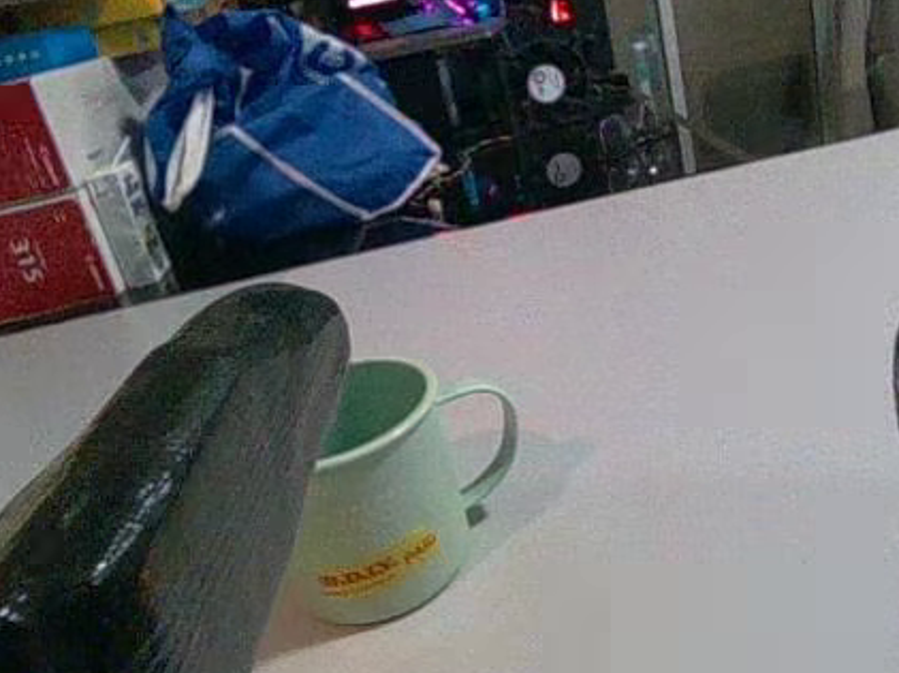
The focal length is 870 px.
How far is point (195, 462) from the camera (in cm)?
6.5
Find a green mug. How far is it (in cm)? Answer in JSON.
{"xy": [383, 543], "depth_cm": 32.2}
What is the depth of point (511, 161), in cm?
106.7
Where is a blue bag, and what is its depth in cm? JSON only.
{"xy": [278, 137], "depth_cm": 82.7}
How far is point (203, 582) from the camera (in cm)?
6.6
